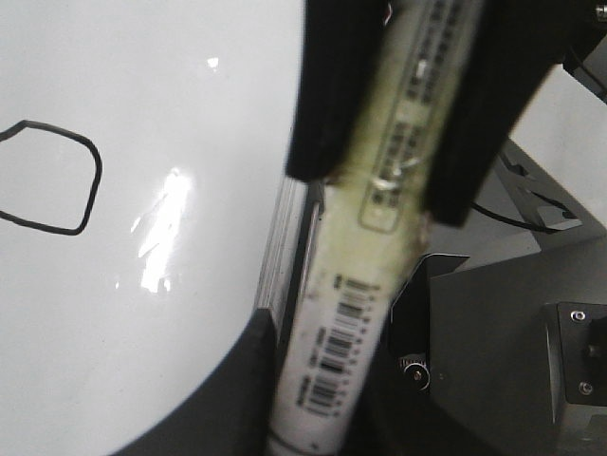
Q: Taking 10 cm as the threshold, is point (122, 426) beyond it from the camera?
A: yep
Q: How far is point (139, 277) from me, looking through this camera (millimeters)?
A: 244
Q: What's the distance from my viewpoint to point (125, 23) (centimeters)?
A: 26.9
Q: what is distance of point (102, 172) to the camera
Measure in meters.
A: 0.245
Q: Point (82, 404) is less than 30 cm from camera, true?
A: yep
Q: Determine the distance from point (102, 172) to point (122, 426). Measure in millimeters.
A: 126
